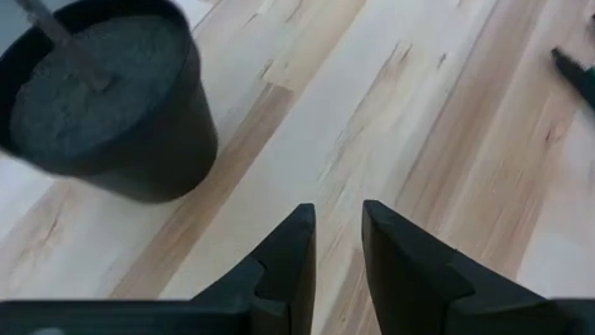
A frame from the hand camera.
the point at column 144, row 66 range from camera (inches) = 9.2
the point at column 139, row 184 depth (inches) = 9.5
the point at column 445, row 180 camera depth (inches) = 10.2
the point at column 161, row 222 distance to camera (inches) = 11.0
range to the point at column 570, row 192 (inches) = 9.5
sensor-to-point at column 350, row 218 distance (inches) = 10.1
the point at column 139, row 184–the point at column 144, row 66 distance (inches) = 2.7
